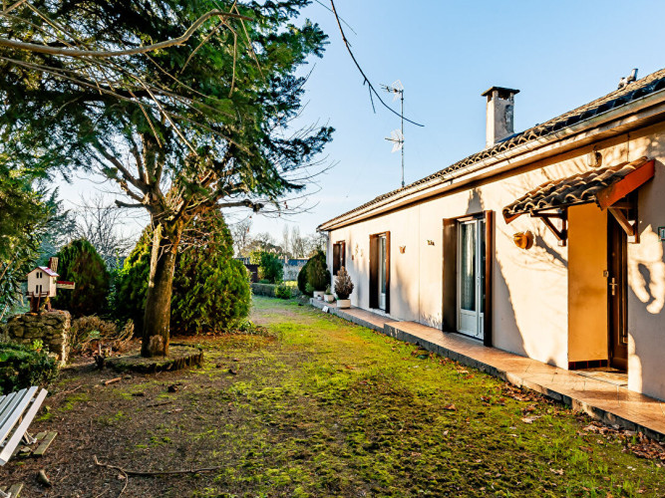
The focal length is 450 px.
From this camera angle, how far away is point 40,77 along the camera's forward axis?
445 centimetres

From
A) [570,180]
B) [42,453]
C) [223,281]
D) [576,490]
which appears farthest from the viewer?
[223,281]

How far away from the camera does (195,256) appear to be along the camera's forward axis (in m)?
10.0

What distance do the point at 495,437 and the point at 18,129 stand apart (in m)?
5.09

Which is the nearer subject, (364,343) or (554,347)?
(554,347)

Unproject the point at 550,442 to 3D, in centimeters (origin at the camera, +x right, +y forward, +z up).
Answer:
(196, 388, -174)

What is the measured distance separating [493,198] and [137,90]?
569 centimetres

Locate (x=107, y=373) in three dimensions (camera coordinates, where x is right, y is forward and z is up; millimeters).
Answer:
(-3246, 6855, -1807)

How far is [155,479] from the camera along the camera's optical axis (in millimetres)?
3495

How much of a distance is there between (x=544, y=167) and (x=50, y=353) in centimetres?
763

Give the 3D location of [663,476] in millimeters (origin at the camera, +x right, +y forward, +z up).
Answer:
(2477, 3166, -1704)

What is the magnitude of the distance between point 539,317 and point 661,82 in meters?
3.55

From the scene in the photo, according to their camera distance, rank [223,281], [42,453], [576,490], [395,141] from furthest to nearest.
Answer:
[395,141]
[223,281]
[42,453]
[576,490]

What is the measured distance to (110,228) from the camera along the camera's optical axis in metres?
24.3

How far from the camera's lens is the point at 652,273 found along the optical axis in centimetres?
466

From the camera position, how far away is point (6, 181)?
3570mm

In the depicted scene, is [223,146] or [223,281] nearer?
[223,146]

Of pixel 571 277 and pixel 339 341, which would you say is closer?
pixel 571 277

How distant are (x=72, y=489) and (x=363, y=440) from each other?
2.26m

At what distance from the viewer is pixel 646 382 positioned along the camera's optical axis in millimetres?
4721

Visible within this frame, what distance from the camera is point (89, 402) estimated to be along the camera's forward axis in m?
5.48

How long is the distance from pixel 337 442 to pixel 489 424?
1542mm

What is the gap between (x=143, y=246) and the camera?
10.2 meters
